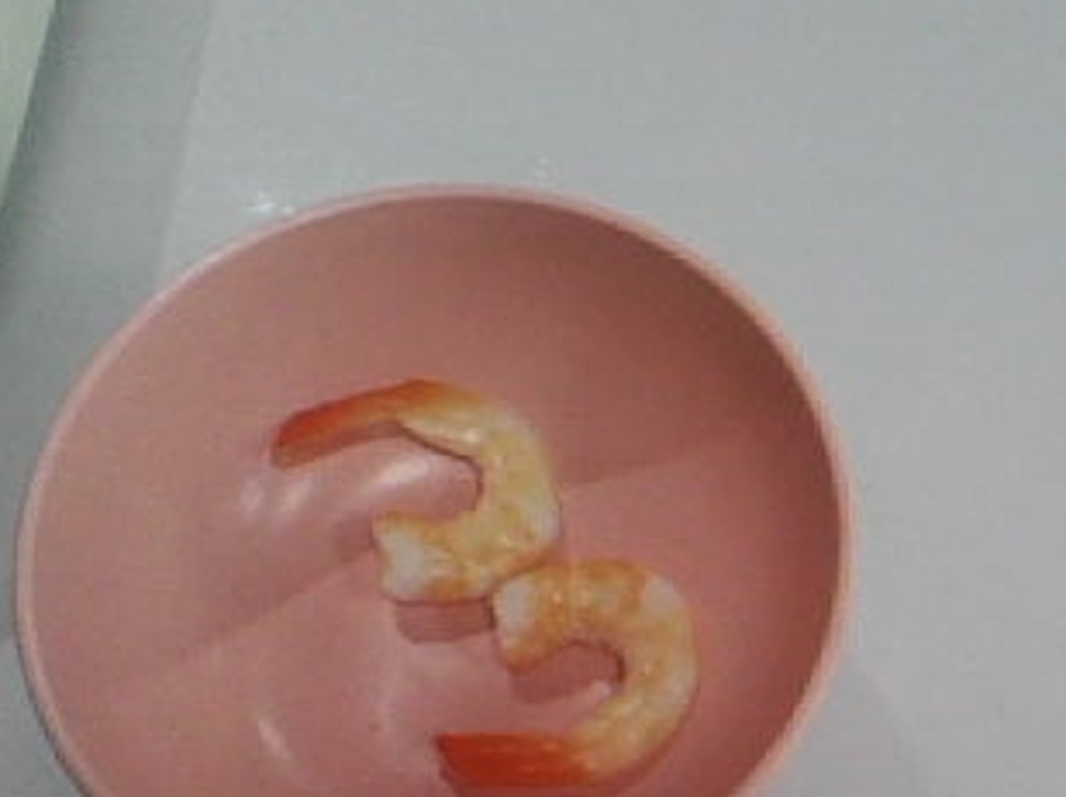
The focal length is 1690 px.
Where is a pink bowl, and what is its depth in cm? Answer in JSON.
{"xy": [236, 691], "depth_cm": 31.0}
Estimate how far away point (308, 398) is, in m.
0.322
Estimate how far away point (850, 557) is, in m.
0.270
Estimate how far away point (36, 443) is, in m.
0.350
